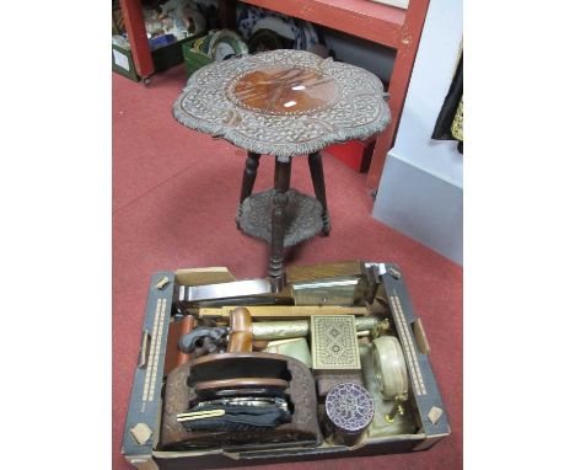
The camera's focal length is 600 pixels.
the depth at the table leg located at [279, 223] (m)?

roughly 1.44 m

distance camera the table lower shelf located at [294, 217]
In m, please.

roughly 1.67 m

